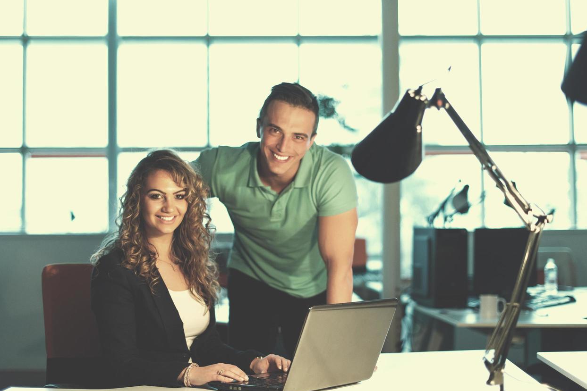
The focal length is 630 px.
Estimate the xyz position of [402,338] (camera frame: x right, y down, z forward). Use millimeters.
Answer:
(898, 1179, 5219)

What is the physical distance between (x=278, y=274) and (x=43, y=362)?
380 cm

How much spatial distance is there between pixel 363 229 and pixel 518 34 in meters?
2.48

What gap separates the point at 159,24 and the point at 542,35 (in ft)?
12.5

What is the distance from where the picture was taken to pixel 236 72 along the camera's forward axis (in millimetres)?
6172

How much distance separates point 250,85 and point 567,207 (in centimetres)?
330

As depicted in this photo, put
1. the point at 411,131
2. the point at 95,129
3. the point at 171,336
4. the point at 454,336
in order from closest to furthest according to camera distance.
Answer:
the point at 411,131
the point at 171,336
the point at 454,336
the point at 95,129

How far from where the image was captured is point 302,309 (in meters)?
2.26

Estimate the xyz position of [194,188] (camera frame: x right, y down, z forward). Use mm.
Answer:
(-305, -22, 1934)

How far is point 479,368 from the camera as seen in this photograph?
5.41 ft

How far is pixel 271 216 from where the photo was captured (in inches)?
85.0

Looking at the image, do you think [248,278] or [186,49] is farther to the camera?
[186,49]

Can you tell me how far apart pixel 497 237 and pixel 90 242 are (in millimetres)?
3472

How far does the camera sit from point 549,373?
321 centimetres

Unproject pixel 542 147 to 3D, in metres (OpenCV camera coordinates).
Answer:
(2.39, -0.46, 6.10)

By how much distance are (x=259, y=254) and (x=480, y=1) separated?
5009 millimetres

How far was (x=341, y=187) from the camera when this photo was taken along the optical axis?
2.13m

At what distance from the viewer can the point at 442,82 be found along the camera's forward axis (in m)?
1.25

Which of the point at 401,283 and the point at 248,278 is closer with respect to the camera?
the point at 248,278

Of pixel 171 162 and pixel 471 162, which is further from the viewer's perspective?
pixel 471 162

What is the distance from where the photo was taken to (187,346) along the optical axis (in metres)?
1.78

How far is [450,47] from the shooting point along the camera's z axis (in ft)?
20.6

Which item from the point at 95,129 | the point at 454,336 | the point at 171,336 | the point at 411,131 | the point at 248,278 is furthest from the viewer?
the point at 95,129
